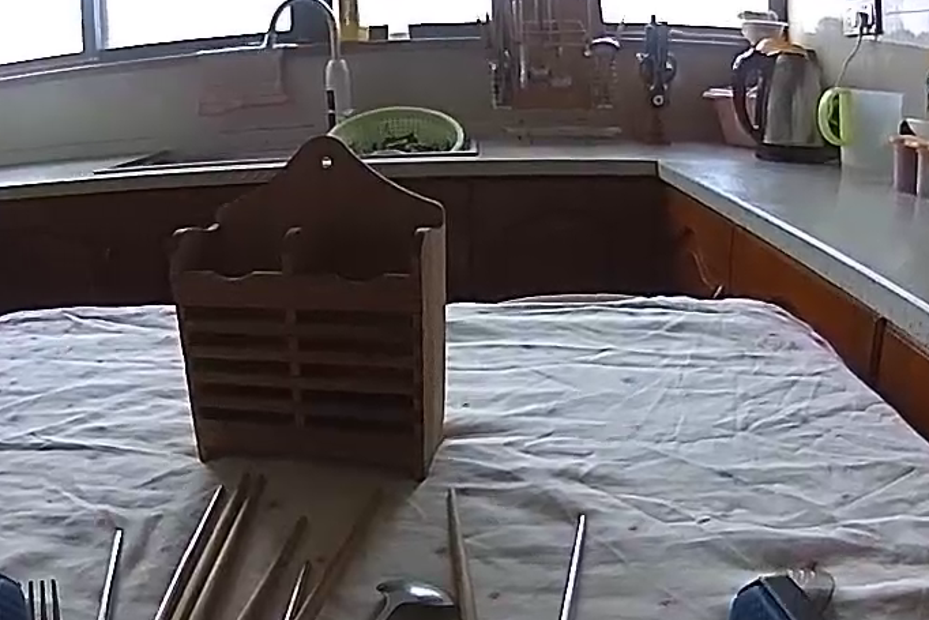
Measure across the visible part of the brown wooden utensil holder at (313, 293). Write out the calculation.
Real span: about 19.0 cm
Edges: (308, 142), (308, 459)
Apparent span = 459 - 142 = 317 px
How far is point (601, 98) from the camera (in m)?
1.847
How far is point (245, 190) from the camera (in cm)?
160.9
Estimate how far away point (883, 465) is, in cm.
42.4
